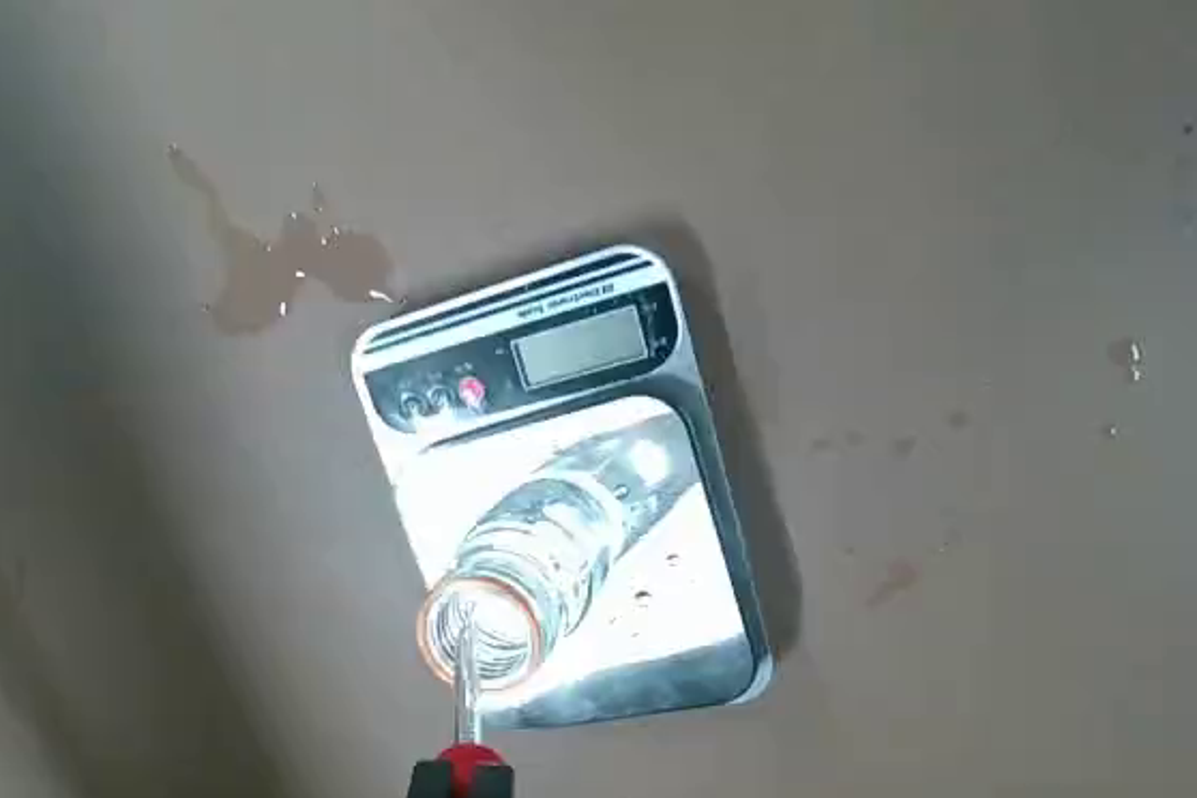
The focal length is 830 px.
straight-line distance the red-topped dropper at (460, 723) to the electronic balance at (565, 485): 16.7 centimetres.
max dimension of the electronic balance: 19.9 centimetres.
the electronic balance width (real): 14.0 centimetres.
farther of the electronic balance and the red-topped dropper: The electronic balance.
